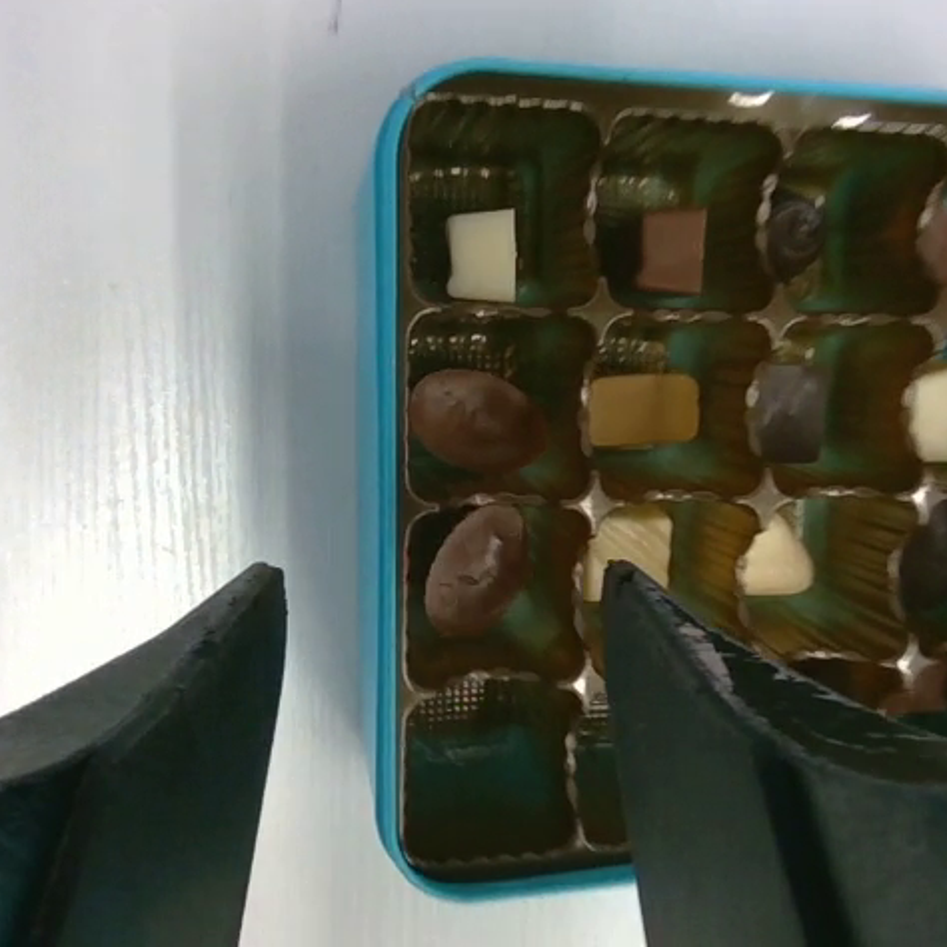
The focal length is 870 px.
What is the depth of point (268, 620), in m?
0.130
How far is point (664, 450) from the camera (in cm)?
22.4
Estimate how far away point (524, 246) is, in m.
0.200
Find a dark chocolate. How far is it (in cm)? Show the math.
Pixel: (478, 422)
Edges: (462, 466), (492, 377)
Apparent size = √((492 − 462)² + (466 − 377)²) = 94 px
Actual size ≈ 2.3 cm
Distance from the camera = focal length × actual size ÷ apparent size = 870 × 2.3 ÷ 94 = 21.3 cm
